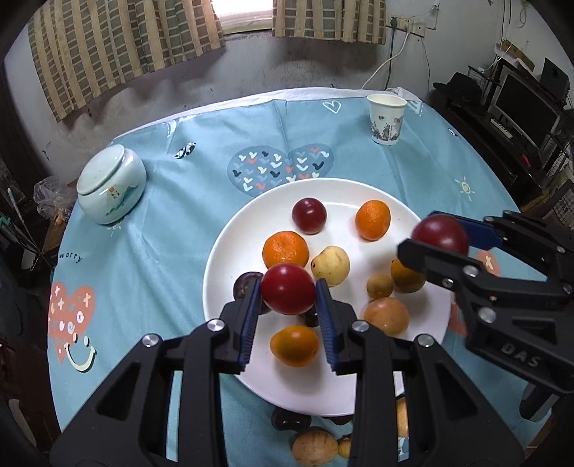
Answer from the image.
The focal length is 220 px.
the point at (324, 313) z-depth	9.2 centimeters
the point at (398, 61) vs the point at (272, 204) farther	The point at (398, 61)
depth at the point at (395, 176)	30.7 centimeters
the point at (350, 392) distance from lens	15.3 centimeters
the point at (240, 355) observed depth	6.8 centimeters
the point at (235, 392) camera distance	16.6 centimeters
